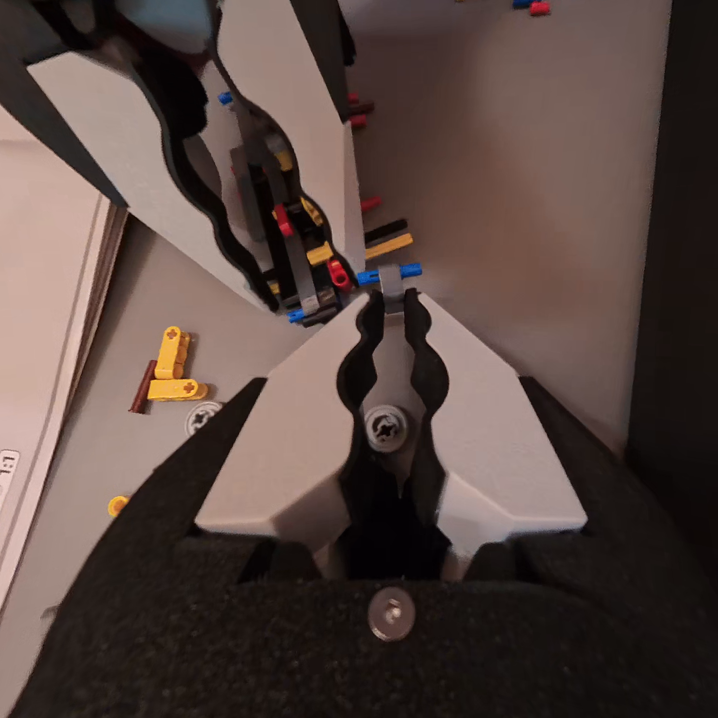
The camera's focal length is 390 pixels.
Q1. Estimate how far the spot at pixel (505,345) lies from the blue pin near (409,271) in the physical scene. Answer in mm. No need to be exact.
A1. 55 mm

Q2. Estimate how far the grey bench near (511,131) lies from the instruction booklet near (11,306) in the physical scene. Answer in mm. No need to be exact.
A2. 255 mm

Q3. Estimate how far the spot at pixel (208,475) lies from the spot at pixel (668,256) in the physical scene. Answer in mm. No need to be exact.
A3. 178 mm

